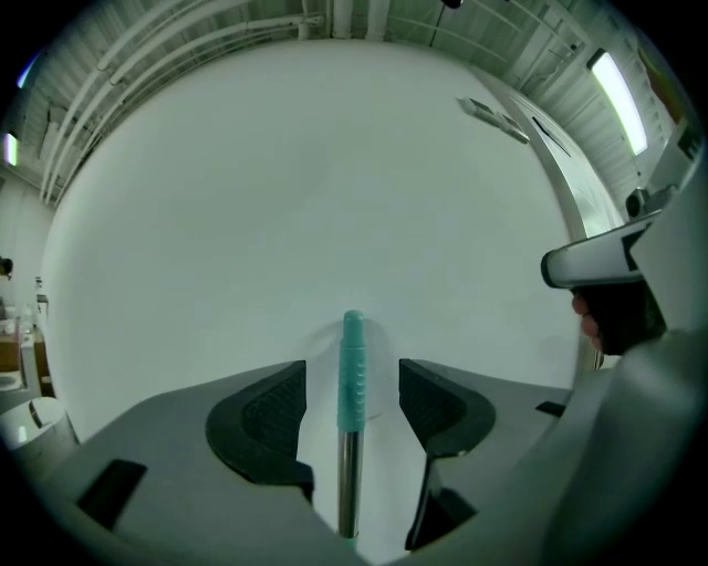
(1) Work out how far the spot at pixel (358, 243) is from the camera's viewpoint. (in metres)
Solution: 0.172
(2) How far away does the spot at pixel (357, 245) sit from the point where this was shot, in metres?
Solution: 0.171
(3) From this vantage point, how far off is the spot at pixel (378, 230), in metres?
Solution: 0.176
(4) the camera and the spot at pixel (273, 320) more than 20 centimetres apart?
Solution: No.
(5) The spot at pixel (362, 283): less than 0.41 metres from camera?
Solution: Yes.
